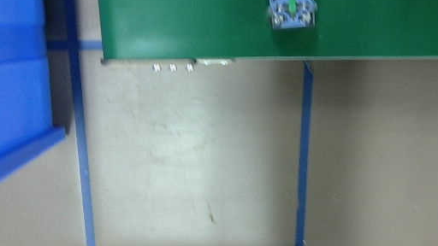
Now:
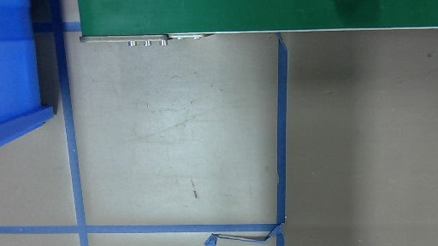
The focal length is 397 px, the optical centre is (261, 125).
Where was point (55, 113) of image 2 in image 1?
[67, 134]
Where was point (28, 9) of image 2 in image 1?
[42, 26]
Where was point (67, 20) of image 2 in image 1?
[82, 37]
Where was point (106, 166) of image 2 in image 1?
[119, 189]
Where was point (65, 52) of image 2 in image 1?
[79, 70]
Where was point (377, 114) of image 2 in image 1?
[402, 140]
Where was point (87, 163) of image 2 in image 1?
[100, 185]
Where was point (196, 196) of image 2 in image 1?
[212, 220]
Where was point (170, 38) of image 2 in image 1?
[197, 62]
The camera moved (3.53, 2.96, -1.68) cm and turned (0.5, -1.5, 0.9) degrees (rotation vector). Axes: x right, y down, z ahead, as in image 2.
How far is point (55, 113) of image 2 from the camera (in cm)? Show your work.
Same point in image 1: (67, 134)
Lens distortion: small
Corrected for the turn = (67, 134) rotated by (-0.5, 1.5, -0.9) degrees = (80, 140)
Parallax in y = 140 - 113 = 27 px
Pixels from centre = 140 - 125 = 15 px
Depth = (focal length * move down - pixels from centre * move ahead) / parallax = (397 * 2.96 - 15 * (-1.68)) / 27 = (1175.12 - (-25.2)) / 27 = 1200.32 / 27 = 44.5 cm
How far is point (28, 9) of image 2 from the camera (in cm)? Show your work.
Same point in image 1: (42, 26)
Lens distortion: small
Corrected for the turn = (42, 26) rotated by (-0.5, 1.5, -0.9) degrees = (54, 34)
Parallax in x = 54 - 28 = 26 px
Pixels from centre = 54 - 261 = -207 px
Depth = (focal length * move right - pixels from centre * move ahead) / parallax = (397 * 3.53 - (-207) * (-1.68)) / 26 = (1401.41 - 347.76) / 26 = 1053.65 / 26 = 40.5 cm
